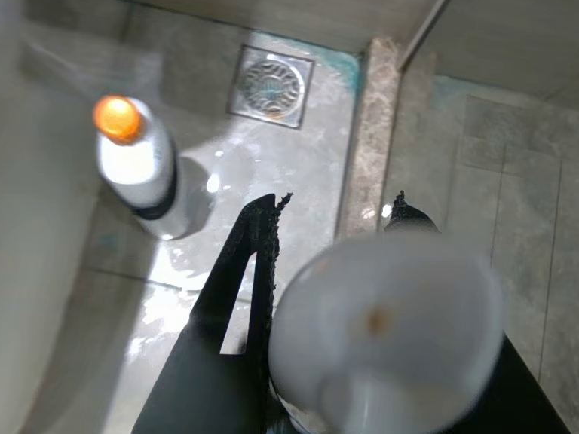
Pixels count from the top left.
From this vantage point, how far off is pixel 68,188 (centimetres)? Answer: 59.7 cm.
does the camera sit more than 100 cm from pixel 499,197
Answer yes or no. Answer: No.
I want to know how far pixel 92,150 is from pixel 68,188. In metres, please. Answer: 0.073 m.
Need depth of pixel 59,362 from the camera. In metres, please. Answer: 0.569 m.
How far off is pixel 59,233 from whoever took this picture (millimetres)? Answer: 574 mm.
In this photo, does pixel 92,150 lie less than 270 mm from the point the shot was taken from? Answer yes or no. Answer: No.
